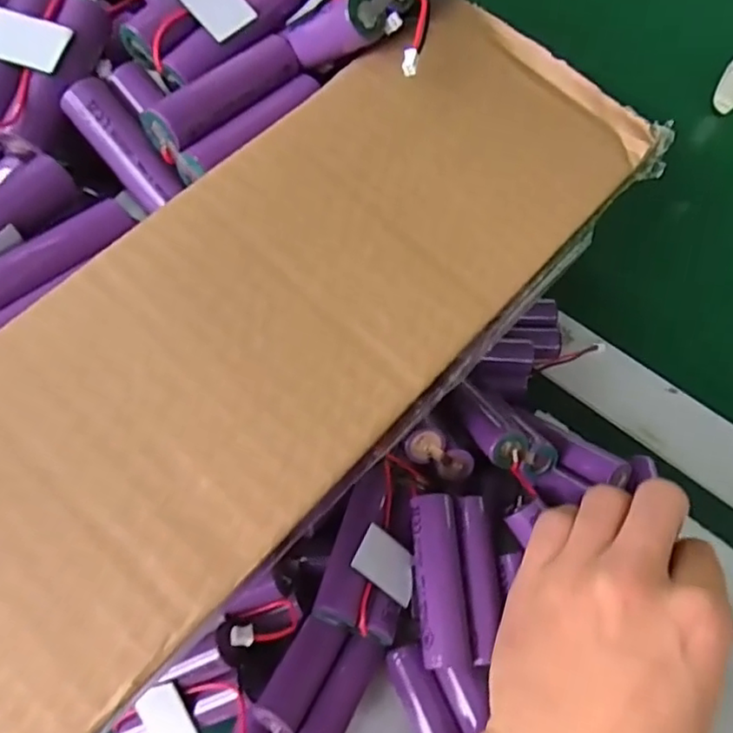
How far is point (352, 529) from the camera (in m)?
0.251
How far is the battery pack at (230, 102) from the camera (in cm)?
23.2
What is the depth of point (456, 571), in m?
0.243
